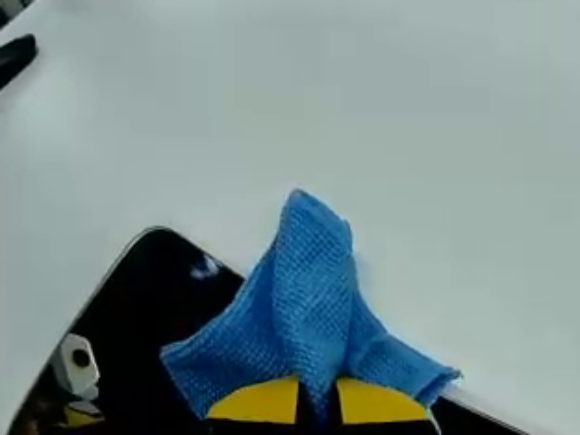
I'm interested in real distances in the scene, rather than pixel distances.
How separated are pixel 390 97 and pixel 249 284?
0.129 metres

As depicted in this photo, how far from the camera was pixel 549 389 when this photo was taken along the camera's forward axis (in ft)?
0.367

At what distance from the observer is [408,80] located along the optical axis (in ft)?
0.654

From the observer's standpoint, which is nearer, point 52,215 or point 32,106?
point 52,215

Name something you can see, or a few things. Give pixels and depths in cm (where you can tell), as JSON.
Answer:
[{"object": "blue cleaning cloth", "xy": [301, 311], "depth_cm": 10.4}, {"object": "mirror", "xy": [147, 311]}, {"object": "white table", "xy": [462, 89], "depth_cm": 18.9}]

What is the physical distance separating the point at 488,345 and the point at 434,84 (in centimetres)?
13.9

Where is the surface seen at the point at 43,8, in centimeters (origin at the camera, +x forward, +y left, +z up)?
(44.6, 38.2, 31.9)

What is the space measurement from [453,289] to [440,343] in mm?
22

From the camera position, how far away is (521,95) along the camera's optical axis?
0.588ft

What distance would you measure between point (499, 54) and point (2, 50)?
1.605 feet

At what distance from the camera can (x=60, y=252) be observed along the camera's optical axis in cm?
19.1

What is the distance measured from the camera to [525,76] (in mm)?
186

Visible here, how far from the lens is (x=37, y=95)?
0.953 feet

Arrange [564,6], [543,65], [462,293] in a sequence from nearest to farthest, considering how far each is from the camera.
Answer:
[462,293], [543,65], [564,6]

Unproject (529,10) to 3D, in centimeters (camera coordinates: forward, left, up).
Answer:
(21.6, -17.6, 15.1)

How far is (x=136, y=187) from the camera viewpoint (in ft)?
0.659

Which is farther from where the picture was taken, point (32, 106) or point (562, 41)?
point (32, 106)

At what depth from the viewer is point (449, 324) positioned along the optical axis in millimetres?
135
